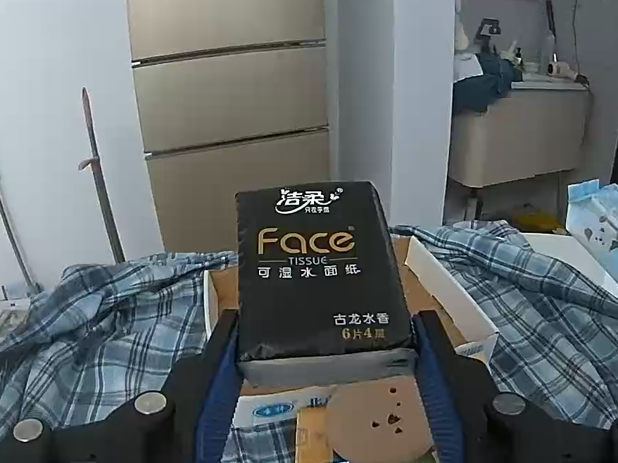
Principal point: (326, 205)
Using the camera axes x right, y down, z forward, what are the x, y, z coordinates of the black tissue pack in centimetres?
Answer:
(-0.2, 2.8, 11.5)
